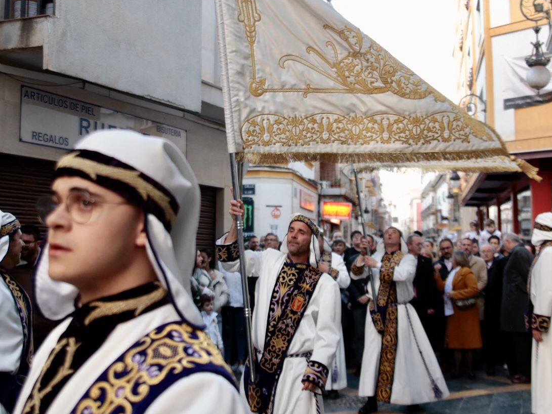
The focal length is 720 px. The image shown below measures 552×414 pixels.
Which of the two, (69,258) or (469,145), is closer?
(69,258)

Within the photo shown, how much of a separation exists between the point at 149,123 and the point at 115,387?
8.91m

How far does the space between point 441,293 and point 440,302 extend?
13 centimetres

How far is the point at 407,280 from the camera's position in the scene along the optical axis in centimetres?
802

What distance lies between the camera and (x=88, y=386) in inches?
63.1

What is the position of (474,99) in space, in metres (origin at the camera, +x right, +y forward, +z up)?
(7.37, 26.31, 3.96)

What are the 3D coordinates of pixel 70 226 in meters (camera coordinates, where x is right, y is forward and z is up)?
(-0.47, 1.67, -0.05)

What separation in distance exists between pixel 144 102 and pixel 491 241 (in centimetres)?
690

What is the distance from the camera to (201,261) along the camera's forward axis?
960 centimetres

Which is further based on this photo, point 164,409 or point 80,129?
point 80,129

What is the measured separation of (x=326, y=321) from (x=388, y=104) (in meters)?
1.57

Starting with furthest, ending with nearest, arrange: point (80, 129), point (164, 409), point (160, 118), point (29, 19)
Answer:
point (160, 118) → point (80, 129) → point (29, 19) → point (164, 409)

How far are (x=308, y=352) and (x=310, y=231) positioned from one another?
33.2 inches

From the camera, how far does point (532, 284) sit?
7.20 metres

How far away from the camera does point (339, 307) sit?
15.5ft

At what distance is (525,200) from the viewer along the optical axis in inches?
922

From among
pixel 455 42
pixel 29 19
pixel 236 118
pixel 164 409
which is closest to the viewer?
pixel 164 409

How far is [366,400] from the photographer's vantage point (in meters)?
8.85

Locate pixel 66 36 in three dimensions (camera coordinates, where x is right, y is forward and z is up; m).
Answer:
(-2.19, 7.42, 1.78)

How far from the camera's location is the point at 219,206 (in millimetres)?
12878

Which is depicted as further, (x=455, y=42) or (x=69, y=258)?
(x=455, y=42)

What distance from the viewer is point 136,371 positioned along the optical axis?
5.13 ft

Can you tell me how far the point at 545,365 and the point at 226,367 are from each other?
20.4 feet
